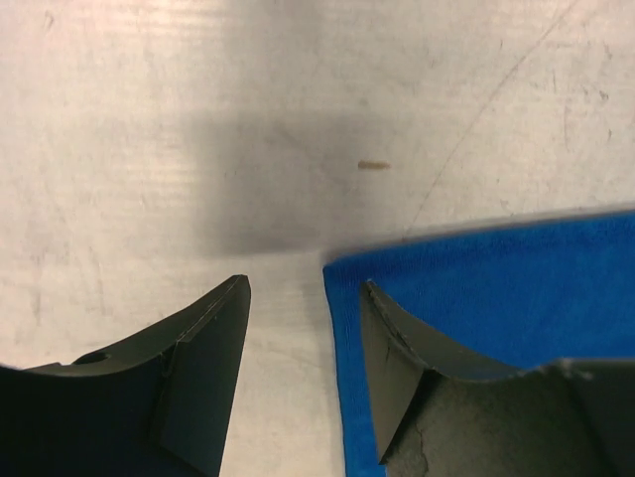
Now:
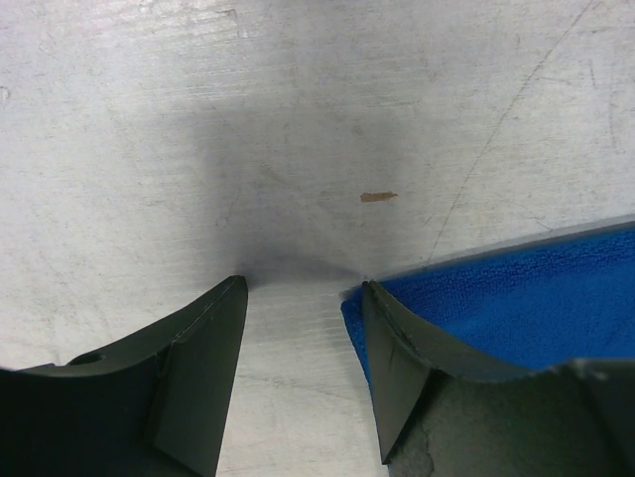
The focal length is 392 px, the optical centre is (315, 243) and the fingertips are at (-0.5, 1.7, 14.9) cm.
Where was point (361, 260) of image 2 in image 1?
[349, 225]
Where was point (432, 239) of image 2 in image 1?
[413, 212]
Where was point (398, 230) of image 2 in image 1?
[386, 199]
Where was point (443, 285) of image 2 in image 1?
[416, 257]
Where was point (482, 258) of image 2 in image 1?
[452, 235]
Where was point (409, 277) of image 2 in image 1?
[389, 248]
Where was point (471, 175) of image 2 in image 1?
[453, 156]
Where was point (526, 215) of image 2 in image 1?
[493, 197]
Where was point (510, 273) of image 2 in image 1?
[471, 251]
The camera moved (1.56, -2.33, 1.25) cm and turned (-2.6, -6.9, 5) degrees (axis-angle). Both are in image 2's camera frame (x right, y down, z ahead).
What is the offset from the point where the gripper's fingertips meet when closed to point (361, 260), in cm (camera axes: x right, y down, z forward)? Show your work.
In image 1: (349, 225)
Lens distortion: small
Without the rotation = (349, 225) rotated by (2.6, 6.9, -5) degrees = (395, 202)
Shift in y = 202 - 260 = -58 px
Pixels from centre = 202 - 243 = -41 px
Depth = (focal length * move down - pixels from centre * move ahead) / shift = (392 * (-2.33) - (-41) * 1.25) / (-58) = (-913.36 - (-51.25)) / (-58) = -862.11 / (-58) = 14.9 cm
Right of the camera = (x - centre x) * depth / focal length = (361 - 315) * 14.9 / 392 = 1.7 cm
Down from the camera = (y - centre y) * depth / focal length = (260 - 243) * 14.9 / 392 = 0.6 cm
Offset = (right, down, depth) - fingertips = (1.7, 0.6, 14.9) - (-0.5, 1.7, 14.9) = (2.2, -1.1, 0.0) cm
Is that point where the fingertips would close? maybe
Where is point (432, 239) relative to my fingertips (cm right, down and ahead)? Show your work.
In image 1: (413, 212)
Lens distortion: small
Without the rotation = (413, 212) rotated by (2.6, 6.9, -5) degrees = (462, 182)
Shift in y = 182 - 239 = -57 px
Pixels from centre = 182 - 243 = -61 px
Depth = (focal length * move down - pixels from centre * move ahead) / shift = (392 * (-2.33) - (-61) * 1.25) / (-57) = (-913.36 - (-76.25)) / (-57) = -837.11 / (-57) = 14.7 cm
Right of the camera = (x - centre x) * depth / focal length = (432 - 315) * 14.7 / 392 = 4.4 cm
Down from the camera = (y - centre y) * depth / focal length = (239 - 243) * 14.7 / 392 = -0.1 cm
Offset = (right, down, depth) - fingertips = (4.4, -0.1, 14.7) - (-0.5, 1.7, 14.9) = (4.9, -1.8, -0.2) cm
Is that point where the fingertips would close? maybe
